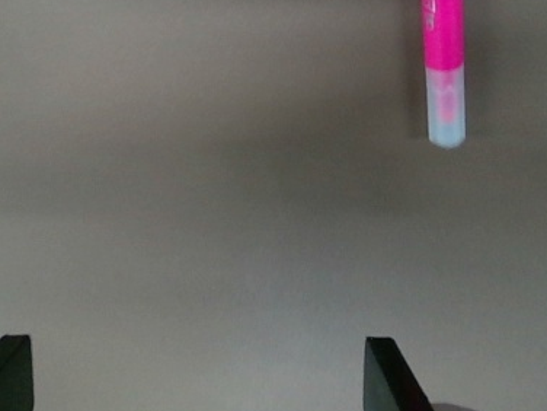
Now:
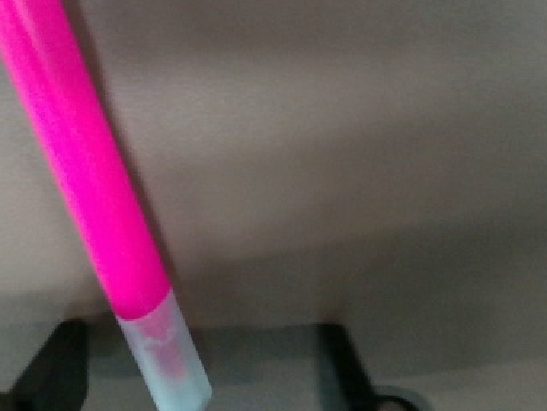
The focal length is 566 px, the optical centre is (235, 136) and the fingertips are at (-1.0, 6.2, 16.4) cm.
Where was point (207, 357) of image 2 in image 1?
[467, 115]
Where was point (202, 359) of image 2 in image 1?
[465, 114]
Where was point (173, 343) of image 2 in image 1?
[454, 94]
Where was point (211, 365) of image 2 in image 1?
[467, 119]
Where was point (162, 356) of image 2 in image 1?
[447, 103]
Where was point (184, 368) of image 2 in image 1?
[455, 113]
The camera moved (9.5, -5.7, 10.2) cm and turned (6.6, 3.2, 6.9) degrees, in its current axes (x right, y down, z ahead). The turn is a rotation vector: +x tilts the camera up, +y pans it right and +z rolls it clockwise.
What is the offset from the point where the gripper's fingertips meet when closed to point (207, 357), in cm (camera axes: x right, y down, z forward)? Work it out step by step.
In image 1: (467, 115)
Lens distortion: small
Corrected for the turn = (467, 115) rotated by (-6.6, -3.2, -6.9) degrees = (431, 155)
Disparity in x = 431 - 207 = 224 px
Pixels from centre = 431 - 235 = 196 px
Depth = (focal length * move right - pixels from centre * move ahead) / disparity = (566 * 9.5 - 196 * 10.2) / 224 = (5377 - 1999.2) / 224 = 3377.8 / 224 = 15.1 cm
Right of the camera = (x - centre x) * depth / focal length = (207 - 235) * 15.1 / 566 = -0.7 cm
Down from the camera = (y - centre y) * depth / focal length = (357 - 136) * 15.1 / 566 = 5.9 cm
From the fingertips = (right, down, depth) - fingertips = (-0.7, 5.9, 15.1) - (-1.0, 6.2, 16.4) = (0.3, -0.3, -1.3) cm
If I closed now, would that point be between the fingertips? yes
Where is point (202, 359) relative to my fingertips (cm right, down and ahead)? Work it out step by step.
In image 1: (465, 114)
Lens distortion: small
Corrected for the turn = (465, 114) rotated by (-6.6, -3.2, -6.9) degrees = (429, 154)
Disparity in x = 429 - 202 = 227 px
Pixels from centre = 429 - 235 = 194 px
Depth = (focal length * move right - pixels from centre * move ahead) / disparity = (566 * 9.5 - 194 * 10.2) / 227 = (5377 - 1978.8) / 227 = 3398.2 / 227 = 15.0 cm
Right of the camera = (x - centre x) * depth / focal length = (202 - 235) * 15.0 / 566 = -0.9 cm
Down from the camera = (y - centre y) * depth / focal length = (359 - 136) * 15.0 / 566 = 5.9 cm
From the fingertips = (right, down, depth) - fingertips = (-0.9, 5.9, 15.0) - (-1.0, 6.2, 16.4) = (0.1, -0.3, -1.4) cm
If I closed now, would that point be between the fingertips? yes
